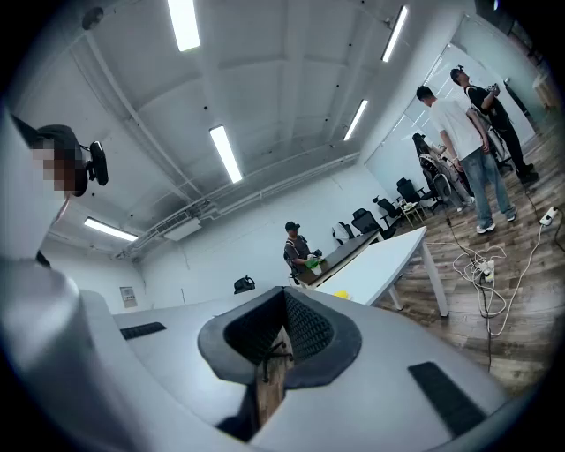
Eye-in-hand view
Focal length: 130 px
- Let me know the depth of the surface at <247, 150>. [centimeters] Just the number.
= 315.2
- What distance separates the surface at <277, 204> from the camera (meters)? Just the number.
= 3.874
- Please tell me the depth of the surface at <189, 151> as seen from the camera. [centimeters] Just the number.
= 220.5
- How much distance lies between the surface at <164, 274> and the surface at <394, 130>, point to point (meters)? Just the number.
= 7.794
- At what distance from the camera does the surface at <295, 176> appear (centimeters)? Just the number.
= 344.4
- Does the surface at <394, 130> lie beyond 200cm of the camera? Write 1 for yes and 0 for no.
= 1
